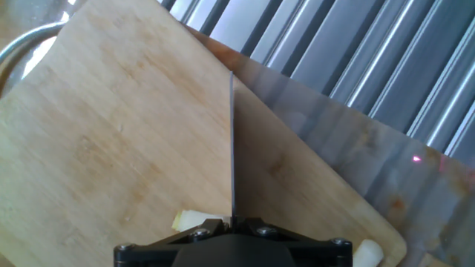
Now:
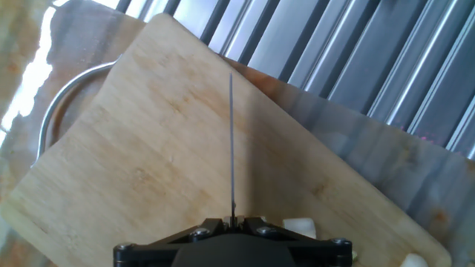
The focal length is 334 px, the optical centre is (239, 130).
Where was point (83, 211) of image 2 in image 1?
[20, 180]
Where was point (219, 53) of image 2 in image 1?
[180, 21]
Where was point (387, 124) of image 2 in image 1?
[348, 106]
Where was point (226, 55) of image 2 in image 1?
[188, 24]
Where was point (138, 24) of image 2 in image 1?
out of view
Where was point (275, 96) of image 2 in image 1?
[237, 70]
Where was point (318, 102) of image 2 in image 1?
[279, 80]
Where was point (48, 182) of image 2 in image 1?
out of view
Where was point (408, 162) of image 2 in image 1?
[367, 146]
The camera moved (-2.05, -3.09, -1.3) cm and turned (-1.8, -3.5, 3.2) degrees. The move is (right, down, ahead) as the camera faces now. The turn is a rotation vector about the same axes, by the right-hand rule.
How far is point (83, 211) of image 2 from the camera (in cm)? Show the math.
In image 1: (20, 180)
Lens distortion: small
With the camera's turn undone = (20, 180) rotated by (1.8, 3.5, -3.2) degrees = (52, 179)
Shift in y = 179 - 211 = -32 px
Pixels from centre = 179 - 130 = 49 px
Depth = (focal length * move down - pixels from centre * move ahead) / shift = (334 * (-3.09) - 49 * (-1.3)) / (-32) = (-1032.06 - (-63.7)) / (-32) = -968.36 / (-32) = 30.3 cm
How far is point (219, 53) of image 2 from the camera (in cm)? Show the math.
In image 1: (180, 21)
Lens distortion: small
With the camera's turn undone = (180, 21) rotated by (1.8, 3.5, -3.2) degrees = (194, 13)
Shift in y = 13 - 53 = -40 px
Pixels from centre = 13 - 130 = -117 px
Depth = (focal length * move down - pixels from centre * move ahead) / shift = (334 * (-3.09) - (-117) * (-1.3)) / (-40) = (-1032.06 - 152.1) / (-40) = -1184.16 / (-40) = 29.6 cm
